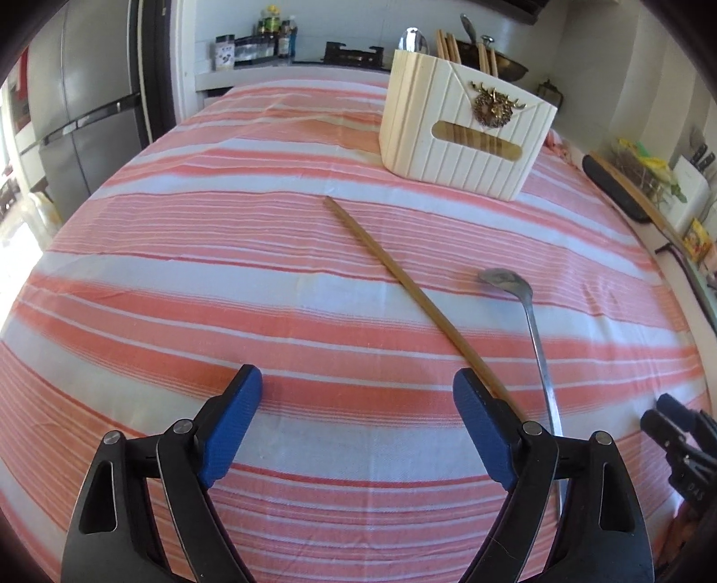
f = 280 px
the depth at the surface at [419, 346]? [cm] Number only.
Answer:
13.9
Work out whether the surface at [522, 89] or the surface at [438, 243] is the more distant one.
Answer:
surface at [522, 89]
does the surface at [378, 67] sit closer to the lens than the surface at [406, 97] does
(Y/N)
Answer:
N
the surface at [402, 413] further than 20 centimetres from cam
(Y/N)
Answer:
N
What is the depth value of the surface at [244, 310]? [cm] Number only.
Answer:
13.9
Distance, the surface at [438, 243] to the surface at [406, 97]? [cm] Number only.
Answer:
13.7
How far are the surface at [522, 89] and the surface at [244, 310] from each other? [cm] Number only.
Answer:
144.1
